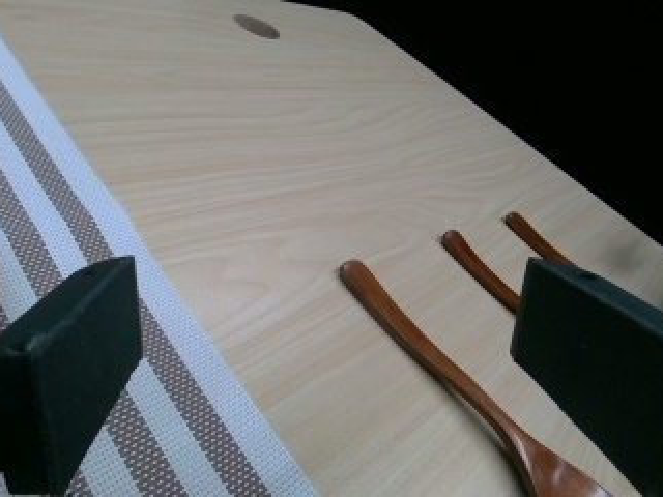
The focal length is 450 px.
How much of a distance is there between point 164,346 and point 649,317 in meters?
0.146

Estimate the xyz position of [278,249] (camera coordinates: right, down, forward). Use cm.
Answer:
(-2.8, 0.1, 23.0)

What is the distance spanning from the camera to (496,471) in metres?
0.194

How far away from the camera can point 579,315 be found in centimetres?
8.5

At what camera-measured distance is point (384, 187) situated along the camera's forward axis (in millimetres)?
326

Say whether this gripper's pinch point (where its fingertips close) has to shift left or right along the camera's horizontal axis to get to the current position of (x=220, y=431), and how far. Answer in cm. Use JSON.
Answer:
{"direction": "left", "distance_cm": 3.7}

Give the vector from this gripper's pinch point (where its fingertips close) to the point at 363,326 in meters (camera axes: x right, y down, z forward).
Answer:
(0.016, 0.030, 0.106)

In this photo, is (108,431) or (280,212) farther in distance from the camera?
(280,212)

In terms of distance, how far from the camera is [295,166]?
0.965ft

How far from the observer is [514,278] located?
12.46 inches

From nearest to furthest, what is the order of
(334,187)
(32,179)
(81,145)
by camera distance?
(32,179)
(81,145)
(334,187)

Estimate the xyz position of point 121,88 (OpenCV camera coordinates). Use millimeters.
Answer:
(-132, -101, 269)

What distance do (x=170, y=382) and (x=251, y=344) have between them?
37 millimetres

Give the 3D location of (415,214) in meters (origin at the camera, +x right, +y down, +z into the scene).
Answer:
(0.057, -0.024, 0.317)

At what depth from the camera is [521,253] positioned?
34.5cm

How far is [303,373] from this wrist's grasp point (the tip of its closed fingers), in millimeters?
84

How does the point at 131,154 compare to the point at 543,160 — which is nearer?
the point at 131,154

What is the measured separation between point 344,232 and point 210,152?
0.307 ft

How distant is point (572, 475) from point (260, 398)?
134mm

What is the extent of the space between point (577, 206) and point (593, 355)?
44.0 cm

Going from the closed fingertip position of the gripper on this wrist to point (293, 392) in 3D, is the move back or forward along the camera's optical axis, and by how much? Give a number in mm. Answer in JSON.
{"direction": "forward", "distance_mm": 62}

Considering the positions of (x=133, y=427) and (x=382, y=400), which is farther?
(x=382, y=400)

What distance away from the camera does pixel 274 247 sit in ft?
0.755

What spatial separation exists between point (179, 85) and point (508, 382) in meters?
0.273

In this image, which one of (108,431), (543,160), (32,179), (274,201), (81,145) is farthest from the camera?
(543,160)

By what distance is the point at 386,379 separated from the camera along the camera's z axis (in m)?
0.202

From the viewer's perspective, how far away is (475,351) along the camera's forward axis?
9.59 inches
